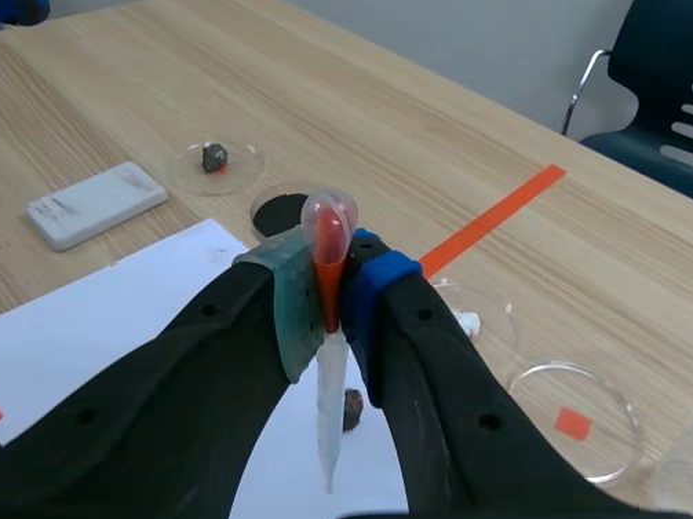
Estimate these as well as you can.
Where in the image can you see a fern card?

Can't see any fern card.

Compute the depth difference, the point at (615, 53) minus the point at (299, 450). [centimetres]

66.2

Which lies at the greater depth: the point at (11, 186) or the point at (178, 106)?

point at (178, 106)

Can you see a dropper? (Y/N)

Y.

